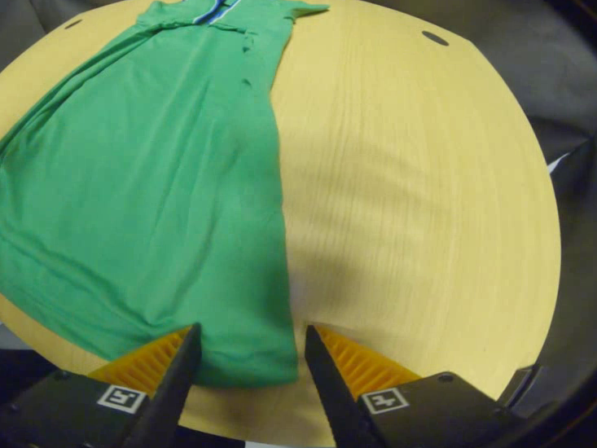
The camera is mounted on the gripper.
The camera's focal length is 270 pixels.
How far into the scene is the spot at (x=67, y=244), counting from the camera? 12cm
How far into the scene is the spot at (x=375, y=275), counting from the camera? 15cm
How far into the scene is the spot at (x=77, y=372), counting from the camera? 10cm
How far into the scene is the spot at (x=271, y=274), counting from the camera? 14cm
How far into the scene is the spot at (x=273, y=34), counting from the camera? 22cm
How far into the scene is the spot at (x=345, y=273), counting from the camera? 15cm
distance from camera to the spot at (x=296, y=355)? 13cm
